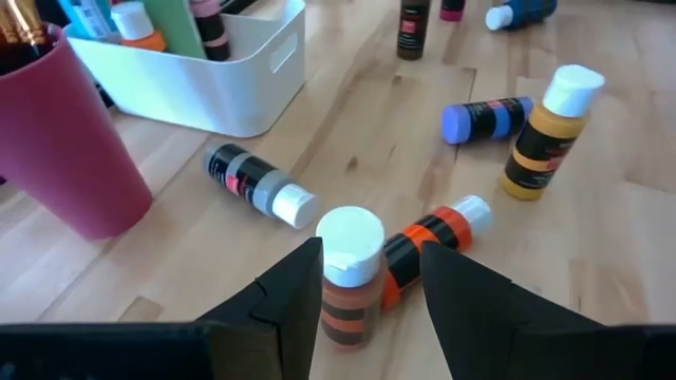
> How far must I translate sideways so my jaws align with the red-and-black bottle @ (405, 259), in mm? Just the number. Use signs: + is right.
+27
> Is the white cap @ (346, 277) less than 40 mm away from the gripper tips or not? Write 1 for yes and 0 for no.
1
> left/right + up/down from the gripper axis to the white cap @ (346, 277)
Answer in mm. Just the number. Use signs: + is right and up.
-8, -22
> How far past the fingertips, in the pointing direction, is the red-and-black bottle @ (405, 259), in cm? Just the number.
7.9
